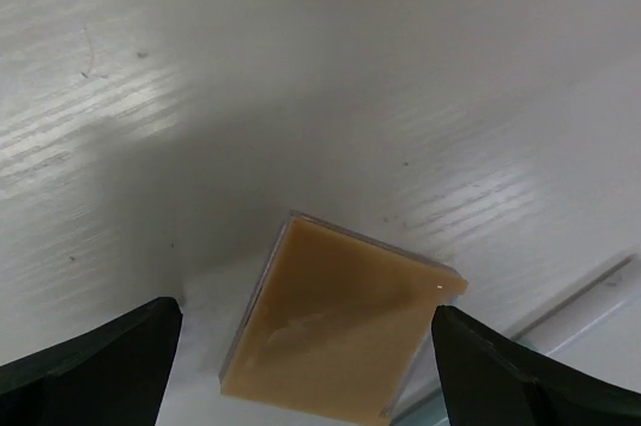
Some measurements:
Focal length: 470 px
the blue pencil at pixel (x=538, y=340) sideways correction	3.6 inches right
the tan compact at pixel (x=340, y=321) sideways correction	0.5 inches right
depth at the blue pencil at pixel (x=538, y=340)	7.4 inches
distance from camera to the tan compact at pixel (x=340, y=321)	6.3 inches
